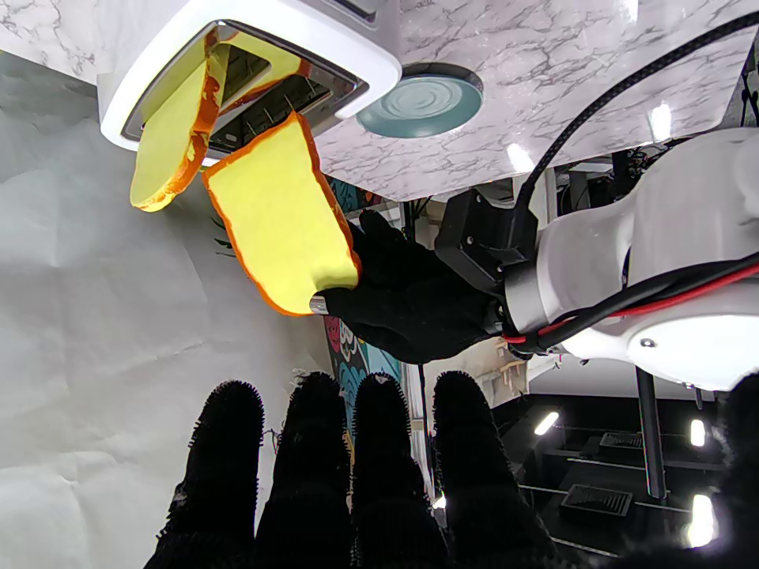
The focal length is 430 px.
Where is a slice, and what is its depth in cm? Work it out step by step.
Pixel: (288, 231)
Edges: (250, 142), (318, 291)
Span in the image = √((318 - 250)² + (291 - 142)²) = 164 px
True span ≈ 11.3 cm
Depth = focal length · true span / span in the image = 430 · 11.3 / 164 = 29.6 cm
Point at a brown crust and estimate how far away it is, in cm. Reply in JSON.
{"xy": [296, 117], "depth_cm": 26.9}
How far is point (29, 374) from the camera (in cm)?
65.1
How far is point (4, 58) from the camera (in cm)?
73.4
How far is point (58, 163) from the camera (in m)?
0.762
